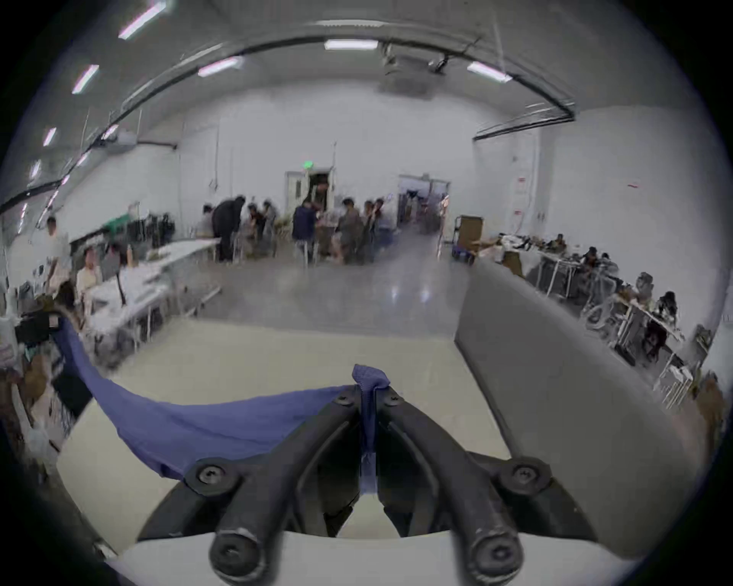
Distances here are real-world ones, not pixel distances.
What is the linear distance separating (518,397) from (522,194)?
765.9 centimetres

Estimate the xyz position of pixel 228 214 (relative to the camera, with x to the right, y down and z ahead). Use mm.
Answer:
(-2531, -1431, 3286)

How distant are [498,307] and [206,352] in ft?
4.827

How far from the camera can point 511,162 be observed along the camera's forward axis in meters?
5.532

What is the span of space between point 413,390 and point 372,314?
1.676 m

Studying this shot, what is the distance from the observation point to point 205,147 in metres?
4.957

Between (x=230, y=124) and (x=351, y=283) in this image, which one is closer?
(x=351, y=283)

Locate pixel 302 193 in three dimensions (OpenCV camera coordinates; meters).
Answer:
(-1.979, -3.053, 6.051)

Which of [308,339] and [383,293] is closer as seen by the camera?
[308,339]

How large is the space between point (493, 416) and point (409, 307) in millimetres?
2061

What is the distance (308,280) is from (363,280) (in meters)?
0.883

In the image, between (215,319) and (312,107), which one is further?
(312,107)

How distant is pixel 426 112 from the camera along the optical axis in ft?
16.534

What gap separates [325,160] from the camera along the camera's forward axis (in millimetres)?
5664

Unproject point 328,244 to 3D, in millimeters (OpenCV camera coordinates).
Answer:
(-727, -937, 4087)

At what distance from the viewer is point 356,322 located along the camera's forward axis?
2.341 meters

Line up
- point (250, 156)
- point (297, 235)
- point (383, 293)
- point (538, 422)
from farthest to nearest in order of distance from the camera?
point (250, 156), point (297, 235), point (383, 293), point (538, 422)

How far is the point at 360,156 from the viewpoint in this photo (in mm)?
5670

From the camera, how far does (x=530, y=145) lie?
4.570 metres

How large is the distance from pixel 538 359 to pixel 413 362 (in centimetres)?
62.0

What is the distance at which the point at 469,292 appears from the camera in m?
1.075

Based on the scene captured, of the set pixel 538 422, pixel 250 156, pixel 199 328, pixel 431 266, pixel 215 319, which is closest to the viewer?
pixel 538 422

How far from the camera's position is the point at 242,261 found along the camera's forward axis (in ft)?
13.437
